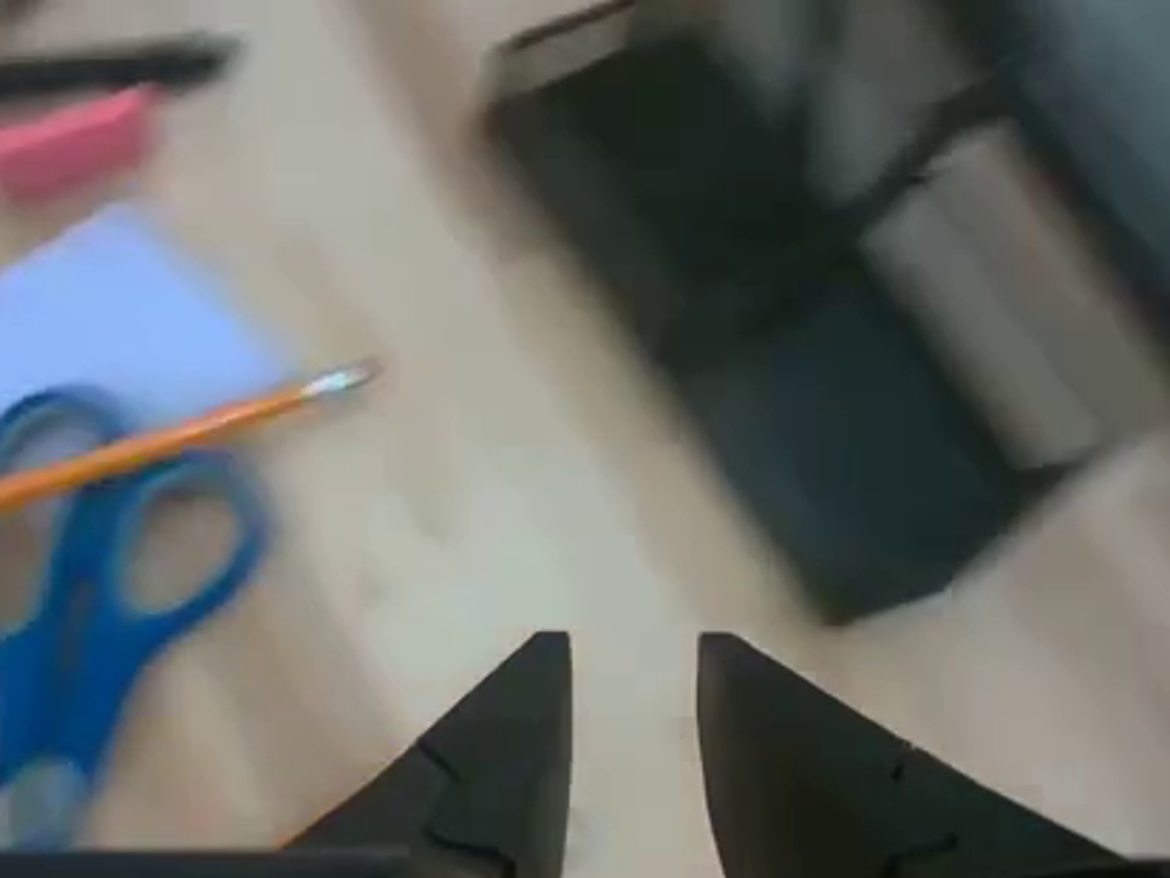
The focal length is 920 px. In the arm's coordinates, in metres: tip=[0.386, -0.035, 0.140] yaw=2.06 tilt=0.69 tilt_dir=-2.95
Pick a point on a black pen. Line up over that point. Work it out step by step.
Black pen: at (168, 63)
Where the gripper would land: (448, 732)
Offset right in the picture ≈ -0.097 m
Offset up in the picture ≈ 0.200 m
Picture right, in the arm's axes = (cos(yaw), sin(yaw)) = (cos(2.06), sin(2.06)) = (-0.470, 0.883)
Picture up, in the arm's axes = (-sin(yaw), cos(yaw)) = (-0.883, -0.470)
Move = offset right * picture right + offset up * picture up = -0.097 * (-0.470, 0.883) + 0.200 * (-0.883, -0.470) = (-0.131, -0.180) m
Goal = tip + move = (0.386, -0.035) + (-0.131, -0.180) = (0.255, -0.215) m
Distance to move = sqrt((-0.131)^2 + (-0.180)^2) = 0.223 m
Lined up already (within 0.02 m)? 0.223 >= 0.02, so no
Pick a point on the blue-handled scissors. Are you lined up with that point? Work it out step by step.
Blue-handled scissors: at (63, 661)
Where the gripper would land: (448, 732)
Offset right in the picture ≈ -0.098 m
Offset up in the picture ≈ 0.014 m
Picture right, in the arm's axes = (cos(yaw), sin(yaw)) = (cos(2.06), sin(2.06)) = (-0.470, 0.883)
Picture up, in the arm's axes = (-sin(yaw), cos(yaw)) = (-0.883, -0.470)
Move = offset right * picture right + offset up * picture up = -0.098 * (-0.470, 0.883) + 0.014 * (-0.883, -0.470) = (0.034, -0.093) m
Goal = tip + move = (0.386, -0.035) + (0.034, -0.093) = (0.420, -0.128) m
Distance to move = sqrt(0.034^2 + (-0.093)^2) = 0.099 m
Lined up (within 0.02 m)? 0.099 >= 0.02, so no
